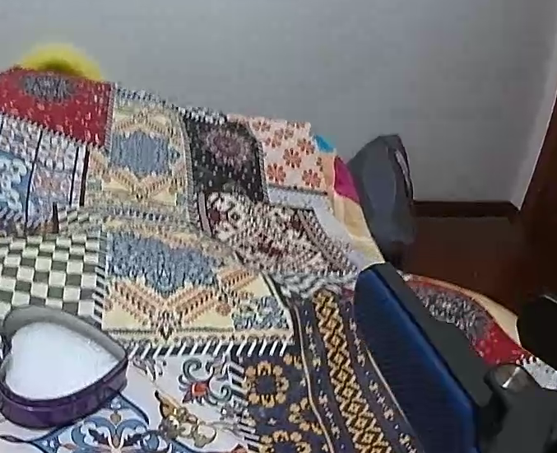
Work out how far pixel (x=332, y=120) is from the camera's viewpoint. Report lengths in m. Roughly 1.808 m.
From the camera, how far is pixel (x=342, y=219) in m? Roughly 0.938 m.
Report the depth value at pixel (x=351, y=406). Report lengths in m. Roughly 0.421 m.
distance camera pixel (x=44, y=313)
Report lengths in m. Roughly 0.369 m.
